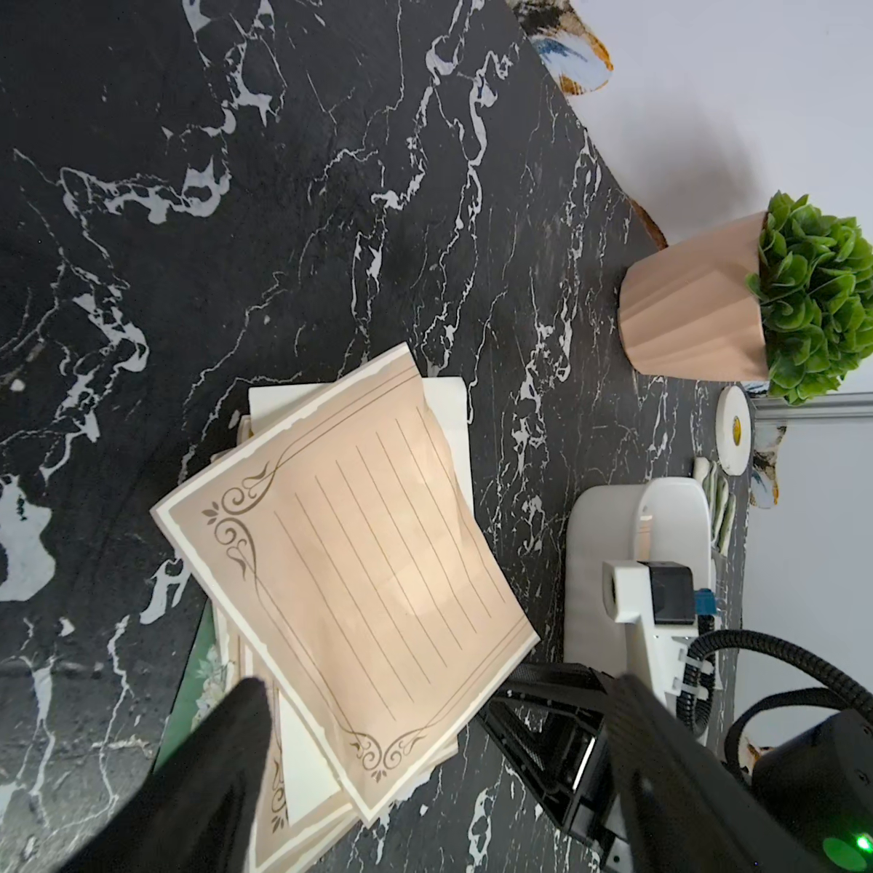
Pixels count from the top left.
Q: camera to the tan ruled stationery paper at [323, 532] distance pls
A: ~0.215 m
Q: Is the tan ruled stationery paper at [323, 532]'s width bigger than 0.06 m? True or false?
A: True
